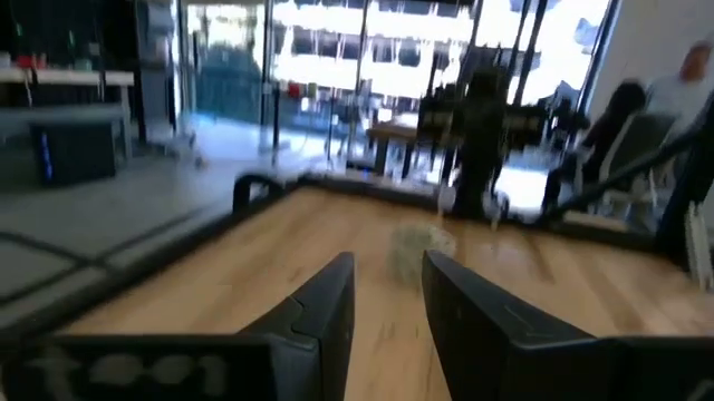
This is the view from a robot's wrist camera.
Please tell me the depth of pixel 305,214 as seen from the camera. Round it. The estimated depth of pixel 305,214 from the camera is 26 in.
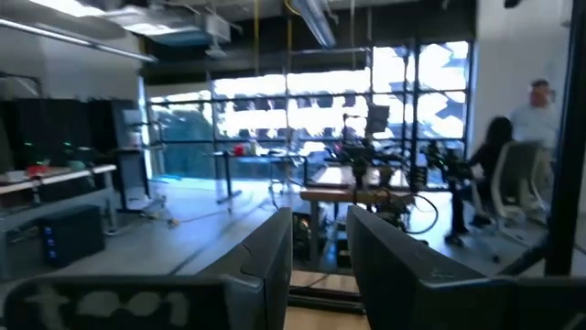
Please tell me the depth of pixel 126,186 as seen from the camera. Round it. The estimated depth of pixel 126,186 from the camera is 169 in.
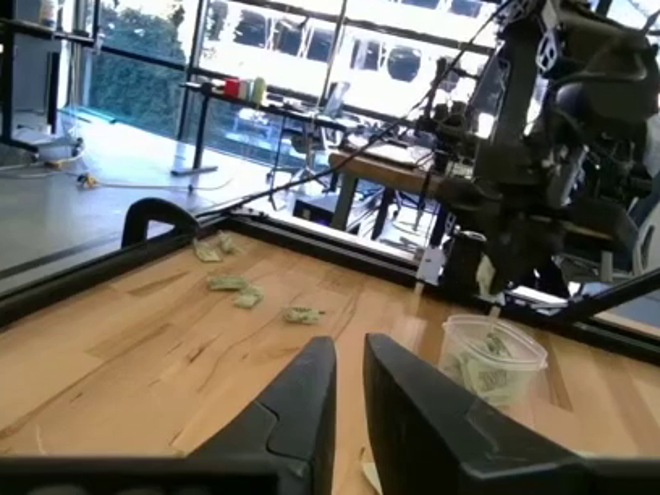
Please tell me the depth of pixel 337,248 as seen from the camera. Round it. The estimated depth of pixel 337,248 from the camera is 32 in.
